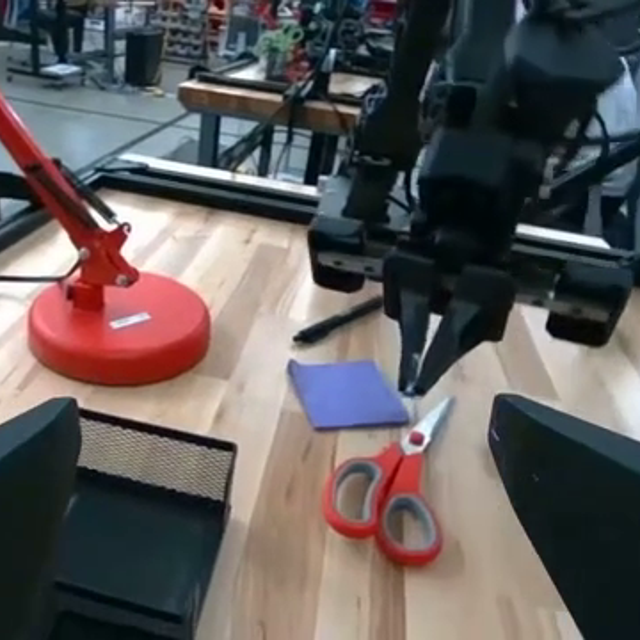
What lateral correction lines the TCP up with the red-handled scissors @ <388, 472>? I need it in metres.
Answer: Something like 0.083 m right.
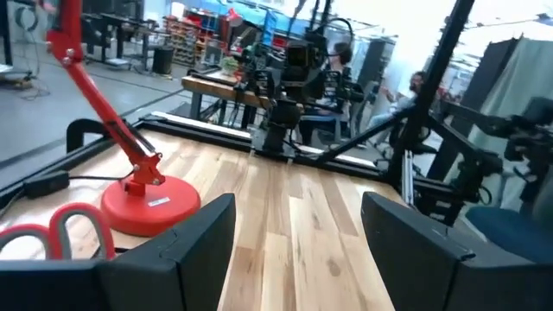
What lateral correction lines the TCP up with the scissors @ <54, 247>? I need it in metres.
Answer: Something like 0.170 m left.
